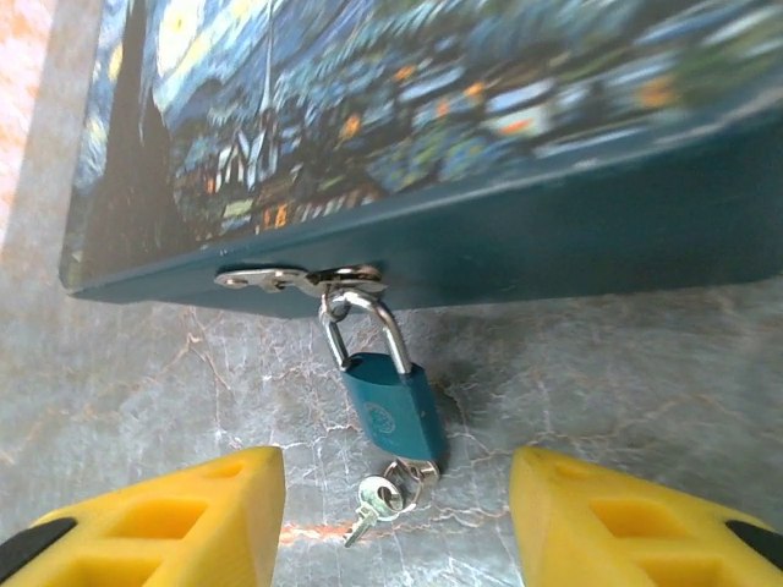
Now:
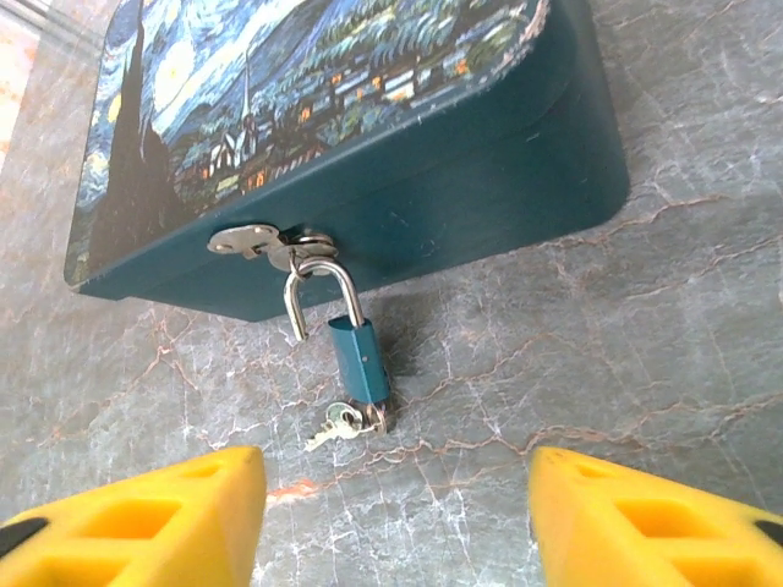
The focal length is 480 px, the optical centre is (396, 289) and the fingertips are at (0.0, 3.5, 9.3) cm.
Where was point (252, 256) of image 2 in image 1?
[274, 290]
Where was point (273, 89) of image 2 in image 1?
[305, 74]
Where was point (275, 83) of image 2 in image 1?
[309, 64]
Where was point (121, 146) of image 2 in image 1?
[120, 117]
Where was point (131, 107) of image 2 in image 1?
[132, 64]
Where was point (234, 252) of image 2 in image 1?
[250, 285]
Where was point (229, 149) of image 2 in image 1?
[242, 157]
